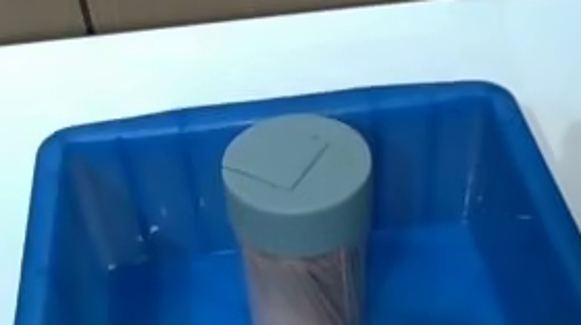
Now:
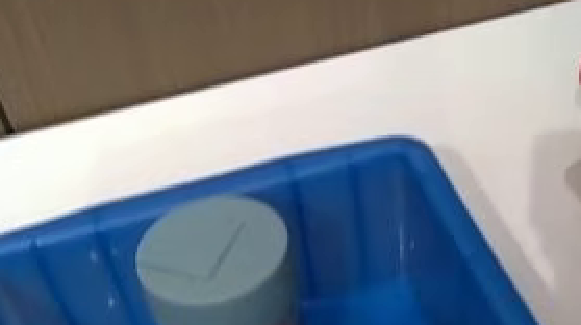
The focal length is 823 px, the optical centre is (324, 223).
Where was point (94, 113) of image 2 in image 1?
[175, 24]
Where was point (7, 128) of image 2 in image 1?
[88, 27]
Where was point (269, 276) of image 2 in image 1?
[348, 196]
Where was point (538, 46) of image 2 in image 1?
out of view
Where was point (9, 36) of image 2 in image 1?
out of view
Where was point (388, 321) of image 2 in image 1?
[444, 262]
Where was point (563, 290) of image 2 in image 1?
out of view
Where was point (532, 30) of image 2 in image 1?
out of view
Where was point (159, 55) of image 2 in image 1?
out of view
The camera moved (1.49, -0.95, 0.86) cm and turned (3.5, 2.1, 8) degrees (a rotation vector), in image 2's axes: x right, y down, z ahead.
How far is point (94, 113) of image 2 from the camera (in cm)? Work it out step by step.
In image 1: (175, 24)
Lens distortion: small
Corrected for the turn = (175, 24) rotated by (-3.5, -2.1, -8) degrees = (123, 100)
Shift in x = 123 − 94 = 29 px
Pixels from centre = 123 − 324 = -201 px
Depth = (focal length × move right − pixels from centre × move ahead) / shift = (823 × 1.49 − (-201) × 0.86) / 29 = (1226.27 − (-172.86)) / 29 = 1399.13 / 29 = 48.2 cm
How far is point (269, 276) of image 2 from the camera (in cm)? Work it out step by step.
In image 1: (348, 196)
Lens distortion: small
Corrected for the turn = (348, 196) rotated by (-3.5, -2.1, -8) degrees = (317, 245)
Shift in x = 317 − 269 = 48 px
Pixels from centre = 317 − 324 = -7 px
Depth = (focal length × move right − pixels from centre × move ahead) / shift = (823 × 1.49 − (-7) × 0.86) / 48 = (1226.27 − (-6.02)) / 48 = 1232.29 / 48 = 25.7 cm
